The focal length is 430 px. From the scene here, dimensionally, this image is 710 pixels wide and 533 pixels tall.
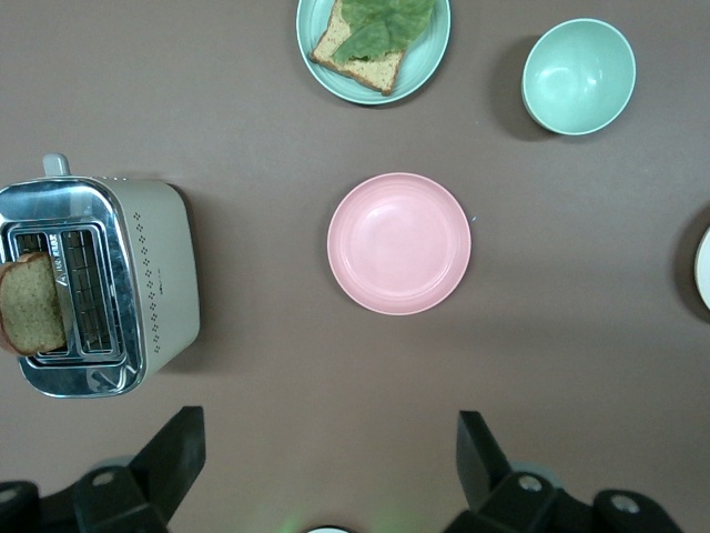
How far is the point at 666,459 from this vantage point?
0.651 metres

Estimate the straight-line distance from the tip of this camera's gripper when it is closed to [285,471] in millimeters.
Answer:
594

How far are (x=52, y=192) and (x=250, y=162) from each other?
24.3 centimetres

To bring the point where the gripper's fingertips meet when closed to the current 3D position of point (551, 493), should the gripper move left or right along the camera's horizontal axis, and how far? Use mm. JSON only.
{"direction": "right", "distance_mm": 56}

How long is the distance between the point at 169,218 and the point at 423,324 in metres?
0.382

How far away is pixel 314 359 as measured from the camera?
2.149 ft

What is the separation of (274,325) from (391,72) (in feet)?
1.284

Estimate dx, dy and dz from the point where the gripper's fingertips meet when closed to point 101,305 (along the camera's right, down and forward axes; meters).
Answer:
(-0.281, -0.023, 0.320)

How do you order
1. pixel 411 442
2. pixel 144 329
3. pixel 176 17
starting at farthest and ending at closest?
pixel 411 442, pixel 176 17, pixel 144 329

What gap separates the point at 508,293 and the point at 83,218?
0.546 metres

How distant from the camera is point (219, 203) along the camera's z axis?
2.043 feet

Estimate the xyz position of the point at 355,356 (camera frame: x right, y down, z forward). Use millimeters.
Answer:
(-4, 129, 651)

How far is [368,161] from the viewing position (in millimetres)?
603

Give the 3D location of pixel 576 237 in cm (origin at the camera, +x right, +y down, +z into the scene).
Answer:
(30.8, -4.8, 60.5)

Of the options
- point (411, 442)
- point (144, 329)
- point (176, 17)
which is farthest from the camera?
point (411, 442)

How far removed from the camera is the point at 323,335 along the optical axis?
0.648 m

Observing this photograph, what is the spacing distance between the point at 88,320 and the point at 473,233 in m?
0.500

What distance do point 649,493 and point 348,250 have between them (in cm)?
59.9

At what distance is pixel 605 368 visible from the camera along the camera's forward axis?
63.3 centimetres

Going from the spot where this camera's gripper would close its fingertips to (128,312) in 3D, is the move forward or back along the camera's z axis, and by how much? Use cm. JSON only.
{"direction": "forward", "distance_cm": 30.9}

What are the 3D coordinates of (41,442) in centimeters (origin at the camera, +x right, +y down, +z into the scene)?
(-52.0, 28.1, 69.9)

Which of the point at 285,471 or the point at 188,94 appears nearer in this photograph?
the point at 188,94

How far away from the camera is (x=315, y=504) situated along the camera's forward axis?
2.279ft

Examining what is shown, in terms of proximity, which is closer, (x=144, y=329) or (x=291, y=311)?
(x=144, y=329)

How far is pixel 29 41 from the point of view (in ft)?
1.955

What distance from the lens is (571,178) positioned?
592 mm

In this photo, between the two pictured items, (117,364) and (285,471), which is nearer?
(117,364)
